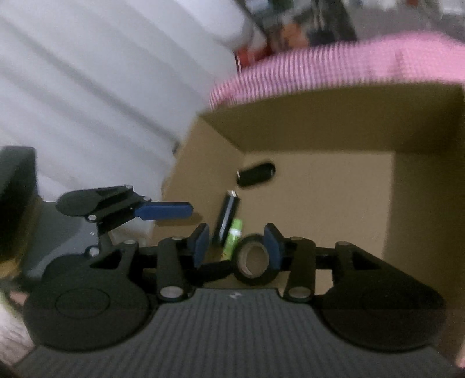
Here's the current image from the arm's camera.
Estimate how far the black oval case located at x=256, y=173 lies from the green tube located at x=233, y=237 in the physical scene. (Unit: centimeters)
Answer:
Roughly 9.5 centimeters.
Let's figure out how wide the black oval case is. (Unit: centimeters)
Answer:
Probably around 3.1 centimeters.
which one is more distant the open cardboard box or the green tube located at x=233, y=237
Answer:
The green tube.
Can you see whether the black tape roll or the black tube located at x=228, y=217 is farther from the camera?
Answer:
The black tube is the farther one.
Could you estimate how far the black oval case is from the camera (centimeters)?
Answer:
31.2 centimeters.
